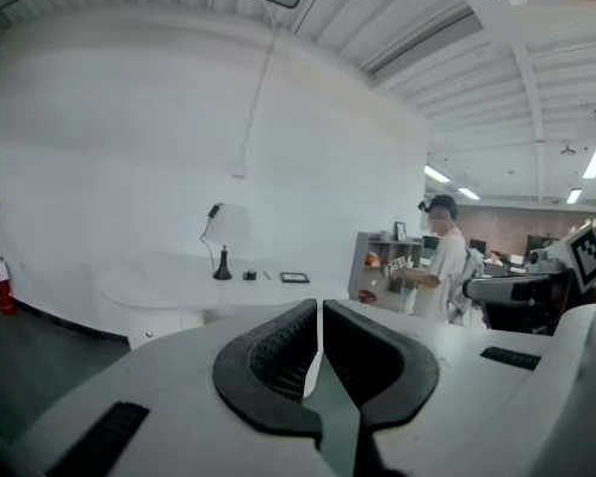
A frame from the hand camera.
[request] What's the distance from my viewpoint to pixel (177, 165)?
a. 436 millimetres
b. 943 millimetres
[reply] b
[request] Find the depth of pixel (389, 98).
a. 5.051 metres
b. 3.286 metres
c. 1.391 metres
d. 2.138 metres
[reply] c
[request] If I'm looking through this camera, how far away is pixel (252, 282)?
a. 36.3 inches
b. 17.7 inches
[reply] a
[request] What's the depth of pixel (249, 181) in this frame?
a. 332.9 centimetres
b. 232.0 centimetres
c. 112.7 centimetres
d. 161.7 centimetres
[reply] c
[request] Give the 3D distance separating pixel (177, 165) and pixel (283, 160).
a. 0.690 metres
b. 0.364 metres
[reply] a
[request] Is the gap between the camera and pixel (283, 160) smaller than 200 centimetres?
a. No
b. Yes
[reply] b
